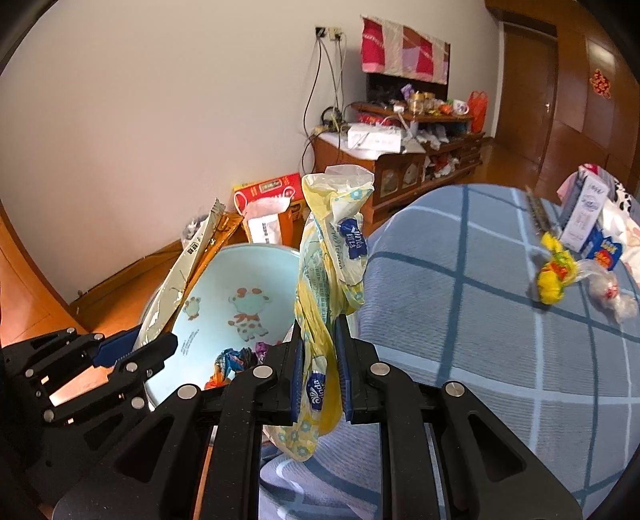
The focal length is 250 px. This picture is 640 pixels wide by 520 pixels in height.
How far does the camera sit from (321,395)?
9.5cm

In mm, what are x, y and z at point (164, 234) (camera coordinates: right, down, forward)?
(-799, -148, 1119)

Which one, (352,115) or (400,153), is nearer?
(400,153)

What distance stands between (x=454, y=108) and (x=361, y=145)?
0.931m

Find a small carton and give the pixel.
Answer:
[584, 212]

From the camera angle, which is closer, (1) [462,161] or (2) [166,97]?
(2) [166,97]

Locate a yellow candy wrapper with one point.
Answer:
(554, 276)

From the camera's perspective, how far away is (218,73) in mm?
816

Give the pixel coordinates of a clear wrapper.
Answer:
[608,292]

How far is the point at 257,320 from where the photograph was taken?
0.364 m

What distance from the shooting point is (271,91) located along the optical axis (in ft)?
3.320

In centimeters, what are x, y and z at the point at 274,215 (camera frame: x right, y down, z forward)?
(-16.7, -18.6, 96.3)

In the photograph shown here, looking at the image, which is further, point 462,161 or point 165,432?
point 462,161

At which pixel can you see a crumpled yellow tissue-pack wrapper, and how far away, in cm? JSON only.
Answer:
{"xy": [332, 256], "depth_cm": 10.8}

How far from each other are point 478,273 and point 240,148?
120.7 centimetres

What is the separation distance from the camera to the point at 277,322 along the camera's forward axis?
36.7 centimetres

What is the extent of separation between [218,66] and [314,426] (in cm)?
127.4

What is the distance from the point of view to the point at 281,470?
0.161 metres

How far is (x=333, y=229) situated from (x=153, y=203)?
123.3 centimetres

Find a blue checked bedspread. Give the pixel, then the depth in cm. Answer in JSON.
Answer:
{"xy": [480, 300], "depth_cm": 19.6}

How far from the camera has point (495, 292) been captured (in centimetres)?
20.1

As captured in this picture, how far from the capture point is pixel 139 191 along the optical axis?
920 mm
